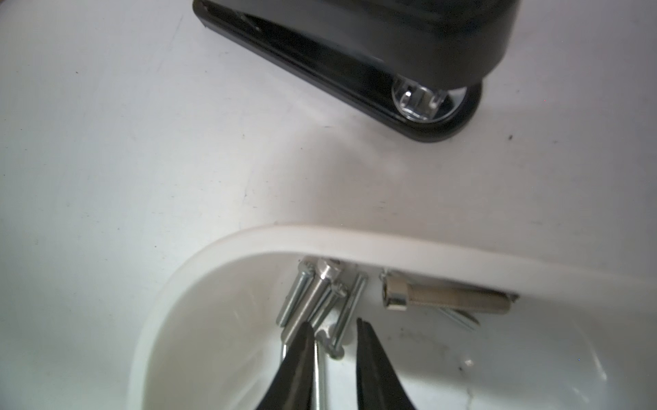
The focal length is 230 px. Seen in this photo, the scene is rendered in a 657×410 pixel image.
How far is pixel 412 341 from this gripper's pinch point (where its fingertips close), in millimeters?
39

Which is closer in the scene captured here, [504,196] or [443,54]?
[443,54]

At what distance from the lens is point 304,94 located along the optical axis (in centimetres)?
11.7

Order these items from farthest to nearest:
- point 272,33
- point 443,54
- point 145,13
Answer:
point 145,13 > point 272,33 > point 443,54

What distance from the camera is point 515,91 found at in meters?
0.094

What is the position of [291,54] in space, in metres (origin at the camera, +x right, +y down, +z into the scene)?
(-0.018, -0.068, 0.111)

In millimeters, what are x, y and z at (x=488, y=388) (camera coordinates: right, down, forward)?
(67, 72, 97)

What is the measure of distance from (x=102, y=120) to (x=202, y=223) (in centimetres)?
10.4

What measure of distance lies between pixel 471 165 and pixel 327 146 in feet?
0.212

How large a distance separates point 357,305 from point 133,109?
0.176 meters

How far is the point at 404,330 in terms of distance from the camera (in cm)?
10.5

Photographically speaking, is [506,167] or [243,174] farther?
[243,174]

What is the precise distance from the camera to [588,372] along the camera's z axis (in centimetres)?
8.7

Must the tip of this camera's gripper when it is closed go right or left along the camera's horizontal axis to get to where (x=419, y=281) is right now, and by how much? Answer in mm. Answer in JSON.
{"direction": "right", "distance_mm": 39}

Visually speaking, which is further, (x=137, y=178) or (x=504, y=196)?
(x=137, y=178)

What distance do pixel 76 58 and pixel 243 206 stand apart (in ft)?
0.539

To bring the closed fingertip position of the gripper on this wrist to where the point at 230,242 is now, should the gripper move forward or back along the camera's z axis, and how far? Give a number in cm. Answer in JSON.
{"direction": "back", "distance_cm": 4.0}

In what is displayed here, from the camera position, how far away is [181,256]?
0.139 m

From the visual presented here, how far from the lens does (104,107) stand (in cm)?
15.4

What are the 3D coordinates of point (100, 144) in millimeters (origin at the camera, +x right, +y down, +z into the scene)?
(-155, -38, 156)

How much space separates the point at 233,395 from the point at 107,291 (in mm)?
124

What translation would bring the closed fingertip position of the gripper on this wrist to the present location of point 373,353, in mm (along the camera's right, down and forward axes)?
(14, -5, -20)

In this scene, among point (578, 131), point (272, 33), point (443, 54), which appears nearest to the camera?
point (443, 54)

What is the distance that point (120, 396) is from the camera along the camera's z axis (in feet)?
0.505

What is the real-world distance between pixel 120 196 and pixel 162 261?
0.051m

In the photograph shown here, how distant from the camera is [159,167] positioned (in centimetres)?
14.3

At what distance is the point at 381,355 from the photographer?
0.245ft
